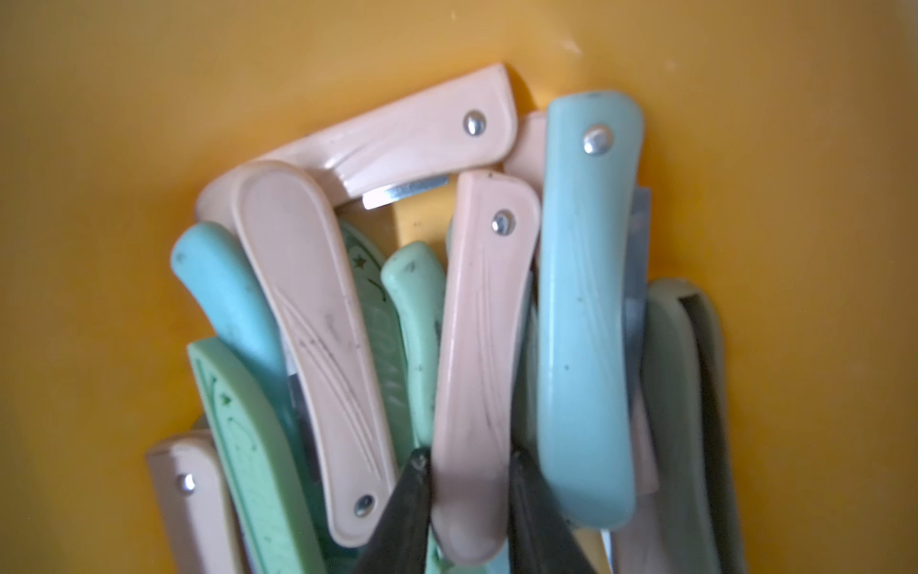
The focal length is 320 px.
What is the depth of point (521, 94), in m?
0.084
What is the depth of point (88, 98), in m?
0.063
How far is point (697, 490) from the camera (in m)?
0.074
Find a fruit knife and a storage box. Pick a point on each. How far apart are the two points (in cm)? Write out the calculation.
Fruit knife: pixel (471, 347), depth ≈ 7.7 cm
Storage box: pixel (99, 149), depth ≈ 7.0 cm
Difference across the image ≈ 9.1 cm
Depth difference = 7.7 - 7.0 = 0.7 cm
Straight-line distance = √(difference across the image² + depth difference²) = √(9.1² + 0.7²) = 9.1 cm
